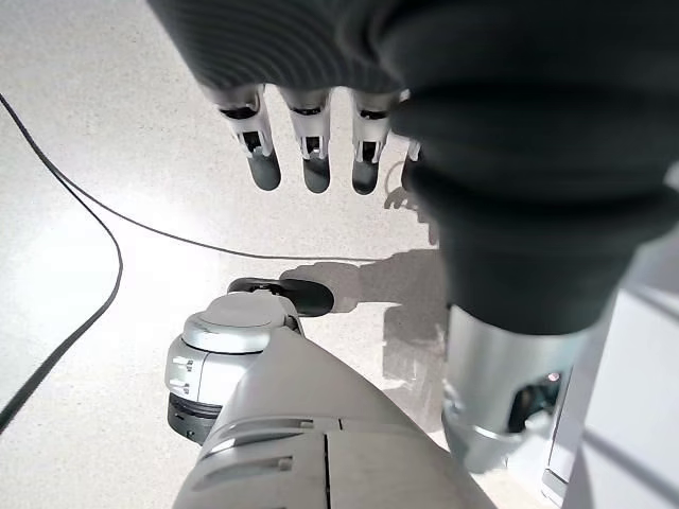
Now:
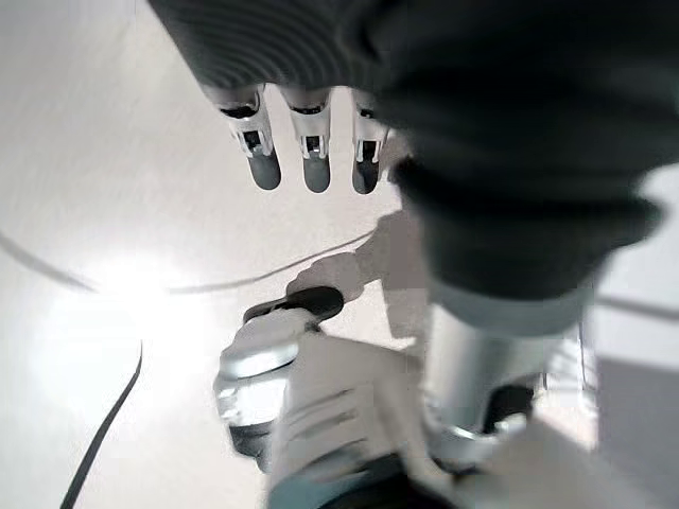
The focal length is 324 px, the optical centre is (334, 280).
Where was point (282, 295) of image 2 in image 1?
[276, 278]
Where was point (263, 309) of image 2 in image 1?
[253, 284]
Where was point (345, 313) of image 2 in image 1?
[331, 318]
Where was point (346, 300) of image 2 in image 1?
[337, 309]
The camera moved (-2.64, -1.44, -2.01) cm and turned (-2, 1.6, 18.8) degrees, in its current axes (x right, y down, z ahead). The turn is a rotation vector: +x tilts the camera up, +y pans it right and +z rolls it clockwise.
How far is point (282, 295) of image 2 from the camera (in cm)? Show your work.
Same point in image 1: (276, 278)
Lens distortion: small
Corrected for the turn = (276, 278) rotated by (2, -1.6, -18.8) degrees = (267, 287)
Disparity in x = 267 − 282 = -15 px
Pixels from centre = 267 − 334 = -67 px
Depth = (focal length × move right − pixels from centre × move ahead) / disparity = (324 × (-2.64) − (-67) × (-2.01)) / (-15) = (-855.36 − 134.67) / (-15) = -990.03 / (-15) = 66.0 cm
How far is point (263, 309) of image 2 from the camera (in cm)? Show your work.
Same point in image 1: (253, 284)
Lens distortion: small
Corrected for the turn = (253, 284) rotated by (2, -1.6, -18.8) degrees = (247, 300)
Disparity in x = 247 − 263 = -16 px
Pixels from centre = 247 − 334 = -87 px
Depth = (focal length × move right − pixels from centre × move ahead) / disparity = (324 × (-2.64) − (-87) × (-2.01)) / (-16) = (-855.36 − 174.87) / (-16) = -1030.23 / (-16) = 64.4 cm
